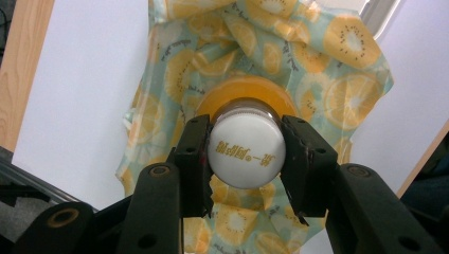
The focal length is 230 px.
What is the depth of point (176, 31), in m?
0.178
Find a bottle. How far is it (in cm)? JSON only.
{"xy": [247, 104], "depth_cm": 10.3}
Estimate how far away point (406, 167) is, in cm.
27.4
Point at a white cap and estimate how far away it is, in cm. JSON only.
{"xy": [247, 144], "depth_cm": 9.0}
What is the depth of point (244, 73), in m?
0.264
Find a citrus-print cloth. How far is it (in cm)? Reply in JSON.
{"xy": [298, 43], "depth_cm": 20.2}
